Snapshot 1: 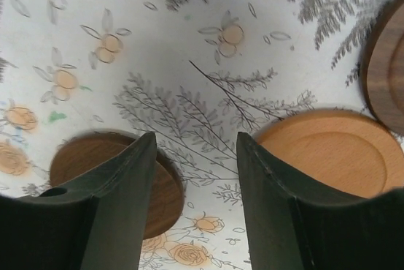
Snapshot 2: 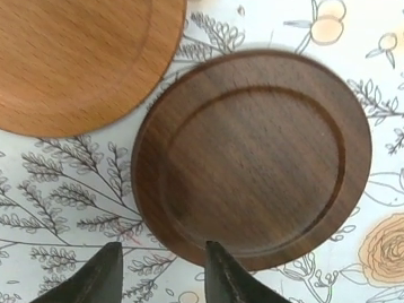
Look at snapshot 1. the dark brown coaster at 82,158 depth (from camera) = 175 mm
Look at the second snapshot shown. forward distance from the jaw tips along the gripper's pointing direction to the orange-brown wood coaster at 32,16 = 49 mm
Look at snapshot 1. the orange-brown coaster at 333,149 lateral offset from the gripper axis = right 74 mm
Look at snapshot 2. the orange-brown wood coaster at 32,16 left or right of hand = left
